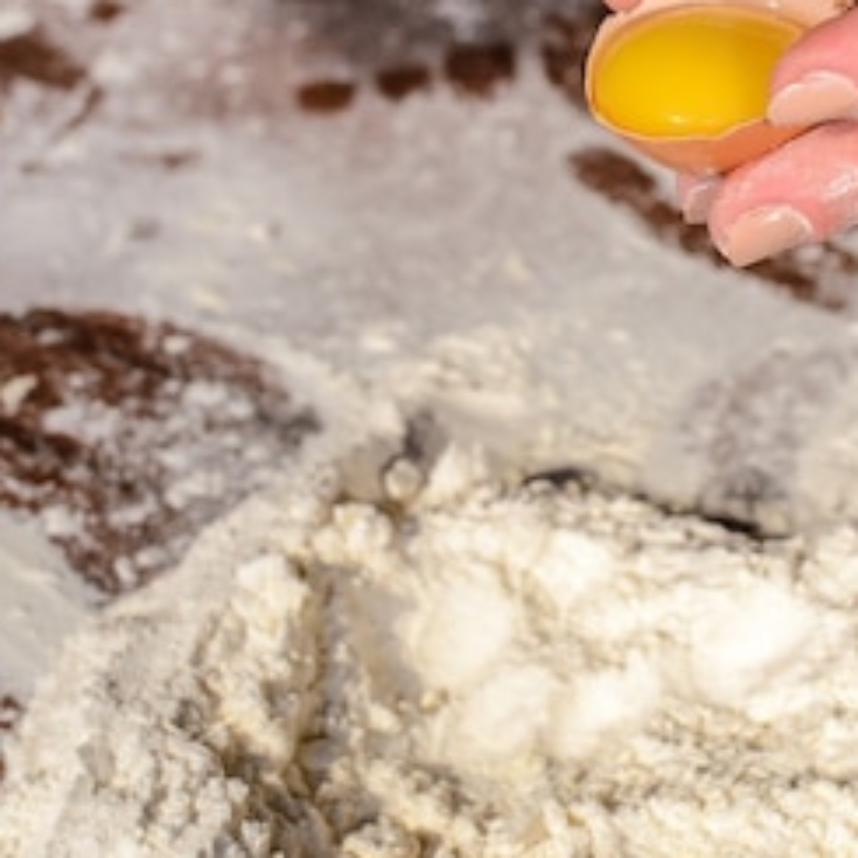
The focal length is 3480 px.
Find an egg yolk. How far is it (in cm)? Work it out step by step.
Position in the image: (691, 71)
Endpoints: (597, 99), (796, 36)
Span in pixels = √((796 − 597)² + (99 − 36)²) = 209 px
Actual span ≈ 3.6 cm
Distance = focal length × actual span / span in pixels = 3480 × 3.6 / 209 = 59.9 cm
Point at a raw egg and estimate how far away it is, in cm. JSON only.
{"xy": [709, 54], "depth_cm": 59.0}
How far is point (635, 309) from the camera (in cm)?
70.4
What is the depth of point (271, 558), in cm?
62.8
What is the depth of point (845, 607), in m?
0.617
